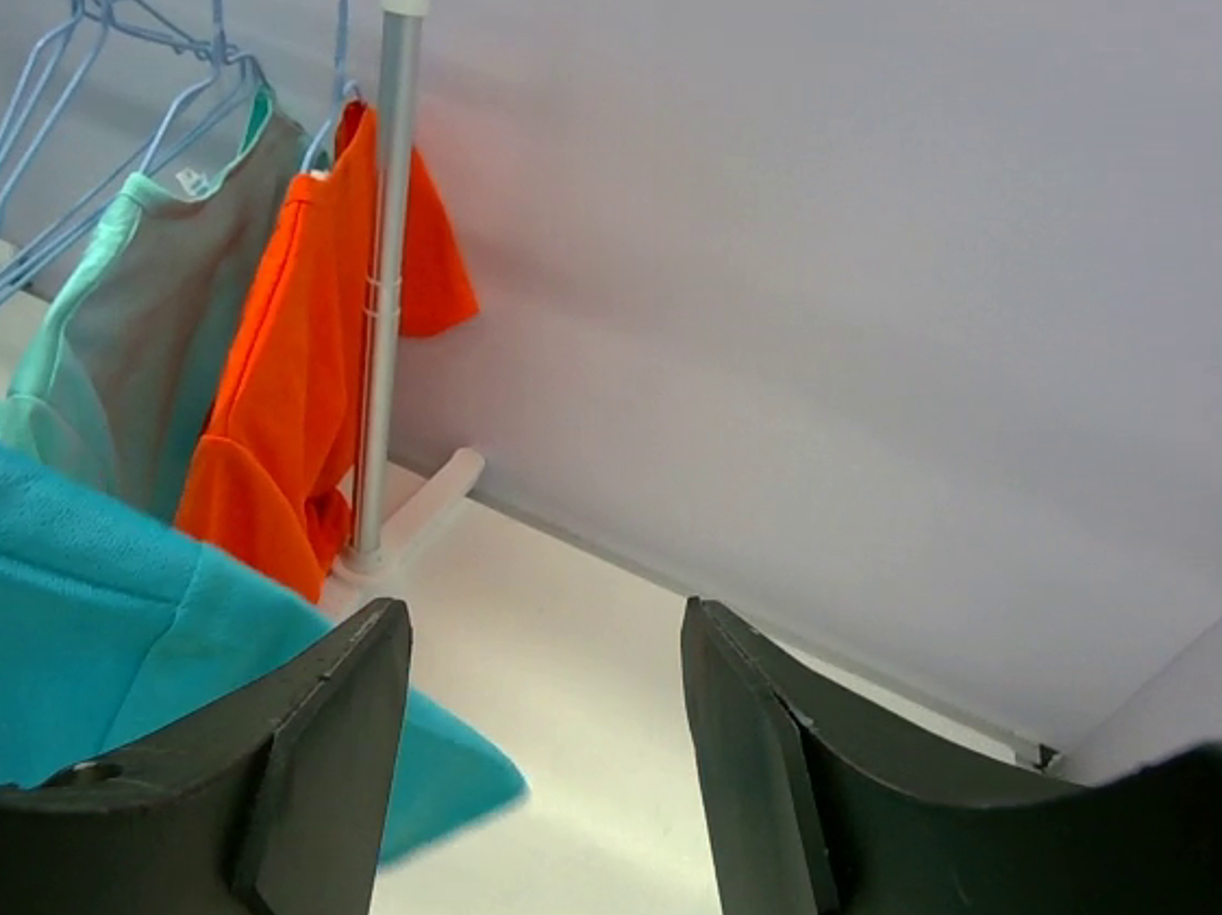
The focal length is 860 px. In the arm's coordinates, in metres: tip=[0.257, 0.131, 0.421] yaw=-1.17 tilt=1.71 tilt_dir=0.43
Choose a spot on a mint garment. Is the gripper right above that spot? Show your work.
Mint garment: at (111, 390)
Going straight down, the gripper lands: below the image
Gap right in the image: about -0.189 m
Gap up in the image: about 0.269 m
Image right, in the arm's axes = (cos(yaw), sin(yaw)) = (cos(-1.17), sin(-1.17)) = (0.390, -0.921)
Image up, in the arm's axes = (-sin(yaw), cos(yaw)) = (0.921, 0.390)
Move = gap right * image right + gap up * image up = -0.189 * (0.390, -0.921) + 0.269 * (0.921, 0.390) = (0.174, 0.279) m
New position = tip + move = (0.257, 0.131) + (0.174, 0.279) = (0.431, 0.410) m
Distance to move = sqrt(0.174^2 + 0.279^2) = 0.329 m
Lined up (within 0.02 m)? 0.329 >= 0.02, so no
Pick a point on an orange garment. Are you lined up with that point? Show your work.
Orange garment: at (272, 457)
Going straight down, the gripper lands: below the image
Gap right in the image: about -0.099 m
Gap up in the image: about 0.242 m
Image right, in the arm's axes = (cos(yaw), sin(yaw)) = (cos(-1.17), sin(-1.17)) = (0.390, -0.921)
Image up, in the arm's axes = (-sin(yaw), cos(yaw)) = (0.921, 0.390)
Move = gap right * image right + gap up * image up = -0.099 * (0.390, -0.921) + 0.242 * (0.921, 0.390) = (0.184, 0.186) m
New position = tip + move = (0.257, 0.131) + (0.184, 0.186) = (0.441, 0.317) m
Distance to move = sqrt(0.184^2 + 0.186^2) = 0.262 m
Lined up (within 0.02 m)? 0.262 >= 0.02, so no
